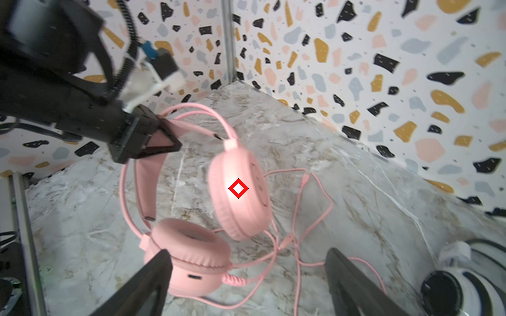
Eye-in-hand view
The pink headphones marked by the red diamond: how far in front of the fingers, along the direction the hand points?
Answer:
About 8.6 centimetres
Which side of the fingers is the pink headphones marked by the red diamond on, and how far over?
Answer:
0.9 centimetres to the left
